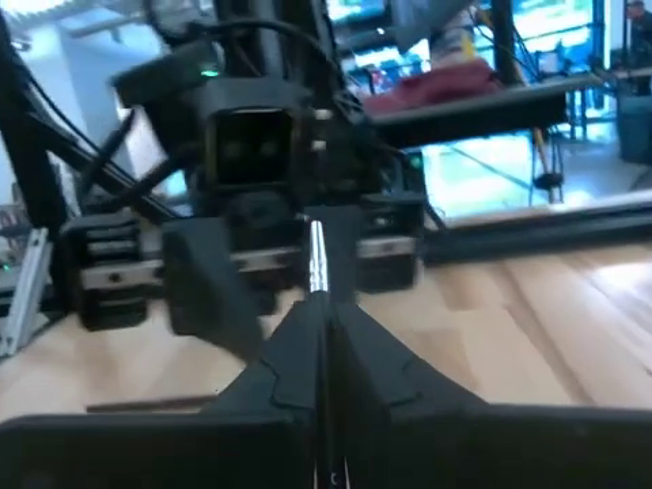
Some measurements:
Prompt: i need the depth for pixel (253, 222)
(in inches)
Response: 8.5 in

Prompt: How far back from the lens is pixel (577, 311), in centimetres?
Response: 34.3 cm

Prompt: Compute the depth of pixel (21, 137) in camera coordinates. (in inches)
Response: 18.2 in

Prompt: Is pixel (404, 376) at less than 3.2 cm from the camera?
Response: no

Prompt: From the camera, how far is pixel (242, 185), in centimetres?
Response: 21.7 cm

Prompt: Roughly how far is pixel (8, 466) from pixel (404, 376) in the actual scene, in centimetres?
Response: 5.3 cm

